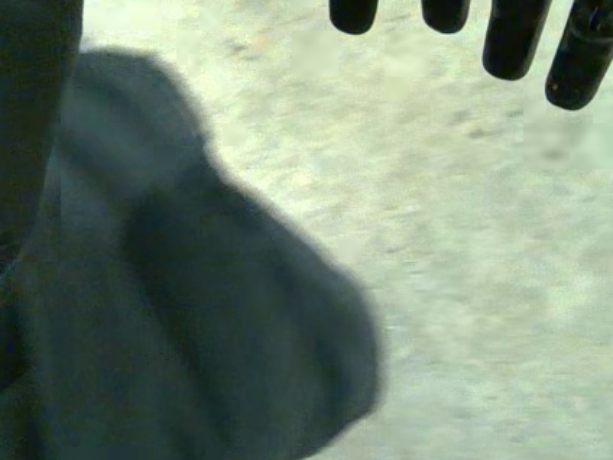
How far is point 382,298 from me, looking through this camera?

Maybe 0.600 m.

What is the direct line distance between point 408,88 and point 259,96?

About 0.151 m.

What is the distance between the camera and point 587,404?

That's 0.572 m.

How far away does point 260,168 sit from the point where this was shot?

0.600 m or so.

